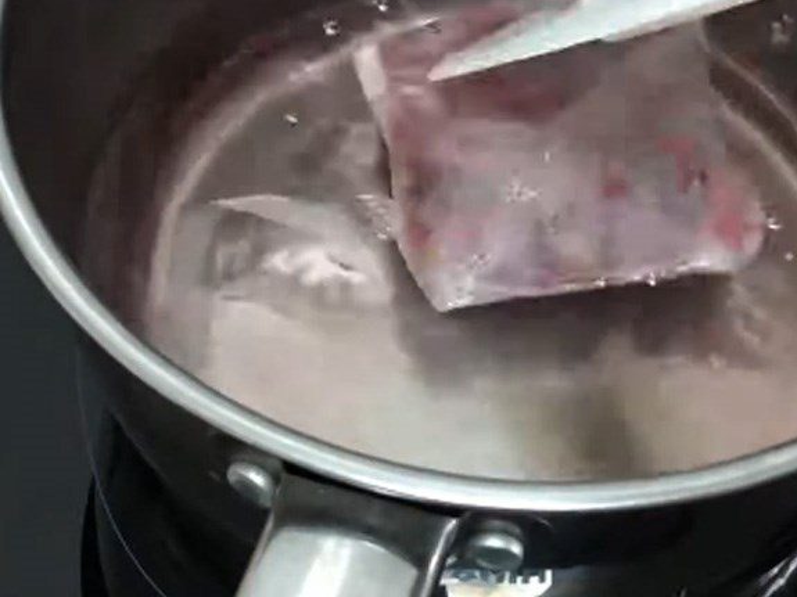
Operator: What depth would a depth sensor at the camera report for the plastic packaging seen at (557, 164)?
Robot: 0.553 m
